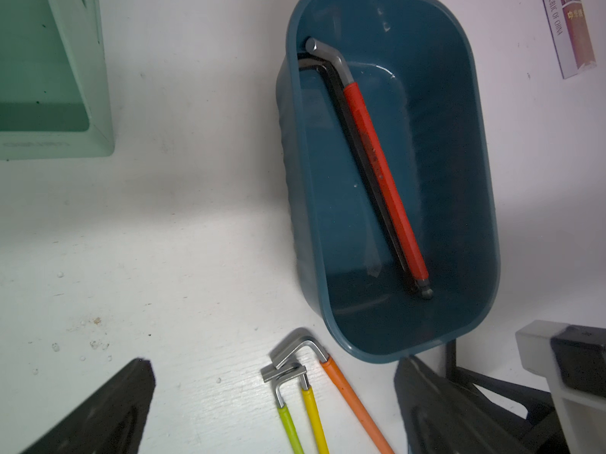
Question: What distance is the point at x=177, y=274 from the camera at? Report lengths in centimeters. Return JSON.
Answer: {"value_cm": 19.0}

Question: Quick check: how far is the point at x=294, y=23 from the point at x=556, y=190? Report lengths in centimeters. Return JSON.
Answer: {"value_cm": 41.5}

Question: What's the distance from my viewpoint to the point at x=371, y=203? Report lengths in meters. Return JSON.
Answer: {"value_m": 0.260}

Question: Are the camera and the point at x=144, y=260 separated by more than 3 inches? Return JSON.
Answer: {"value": true}

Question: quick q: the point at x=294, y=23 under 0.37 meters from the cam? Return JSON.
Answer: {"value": true}

